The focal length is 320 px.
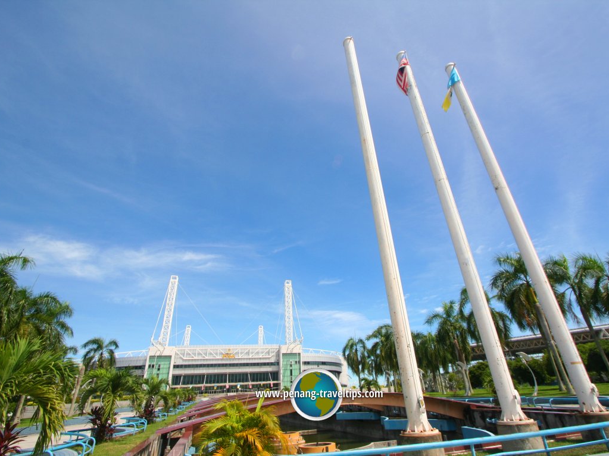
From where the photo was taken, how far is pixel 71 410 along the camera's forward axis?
4541 centimetres

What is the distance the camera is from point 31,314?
33.4 m

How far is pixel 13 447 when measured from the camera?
9.99 meters

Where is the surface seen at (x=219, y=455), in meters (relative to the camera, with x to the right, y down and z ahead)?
(-2.16, 5.84, 8.41)

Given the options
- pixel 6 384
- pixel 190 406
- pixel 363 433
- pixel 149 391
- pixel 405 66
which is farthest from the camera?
pixel 190 406

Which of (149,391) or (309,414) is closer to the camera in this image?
(309,414)

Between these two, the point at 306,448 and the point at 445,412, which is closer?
the point at 306,448

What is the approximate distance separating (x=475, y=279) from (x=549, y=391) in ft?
123

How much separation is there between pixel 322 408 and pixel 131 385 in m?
11.6

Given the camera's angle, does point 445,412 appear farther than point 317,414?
Yes

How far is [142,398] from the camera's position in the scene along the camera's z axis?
69.3 ft

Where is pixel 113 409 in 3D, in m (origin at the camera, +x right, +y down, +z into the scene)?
(-10.04, 9.58, 17.47)

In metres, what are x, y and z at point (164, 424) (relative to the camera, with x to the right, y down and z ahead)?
(-10.65, 15.10, 25.24)

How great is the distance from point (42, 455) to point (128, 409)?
49814mm

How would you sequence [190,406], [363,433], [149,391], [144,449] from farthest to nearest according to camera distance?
[190,406] → [363,433] → [149,391] → [144,449]

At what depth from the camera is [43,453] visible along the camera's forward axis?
33.8 feet

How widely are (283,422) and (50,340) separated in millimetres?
36614

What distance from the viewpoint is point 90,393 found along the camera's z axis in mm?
18718

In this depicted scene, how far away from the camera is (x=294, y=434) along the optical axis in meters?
24.9

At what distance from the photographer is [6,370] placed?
27.7 feet

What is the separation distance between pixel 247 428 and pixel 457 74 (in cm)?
1819

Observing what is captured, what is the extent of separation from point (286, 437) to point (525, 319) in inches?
1093

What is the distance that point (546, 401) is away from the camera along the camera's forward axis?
78.1 ft
